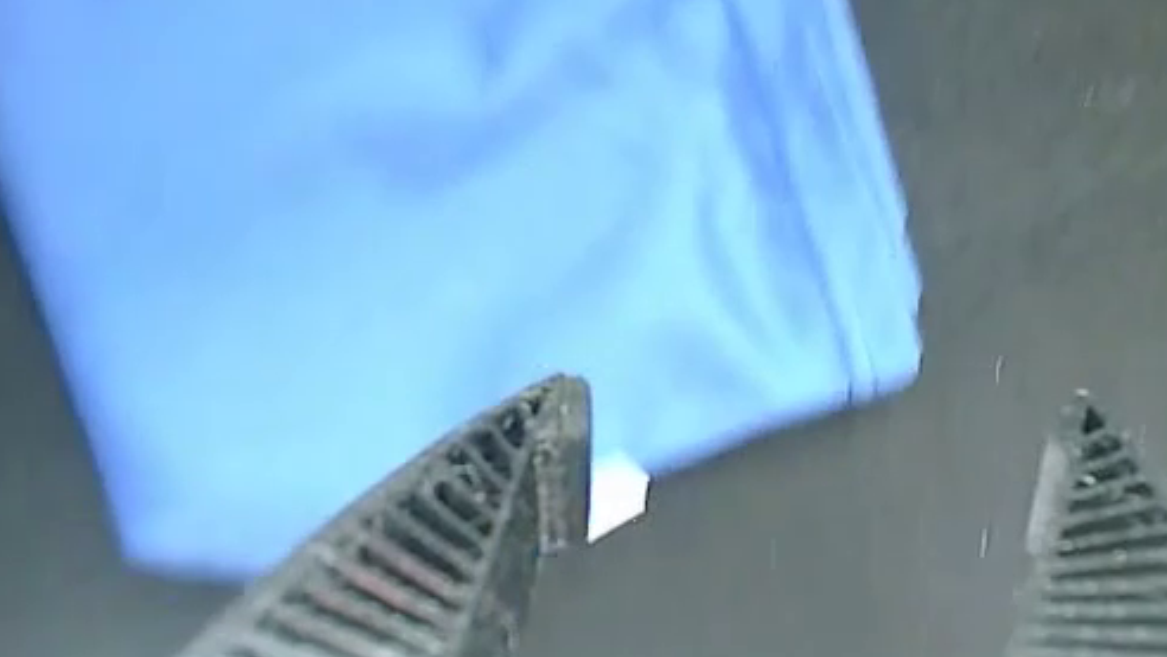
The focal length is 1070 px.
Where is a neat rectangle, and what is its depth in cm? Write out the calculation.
Pixel: (423, 138)
Opposite edges: (34, 290), (846, 5)
Size in the image = sqrt((846 - 34)**2 + (290 - 5)**2) = 861 px
True size ~ 19.6 cm
Distance = focal length * true size / size in the image = 1070 * 19.6 / 861 = 24.4 cm
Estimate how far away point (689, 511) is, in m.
0.25
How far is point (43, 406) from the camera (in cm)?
24.8
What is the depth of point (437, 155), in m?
0.25
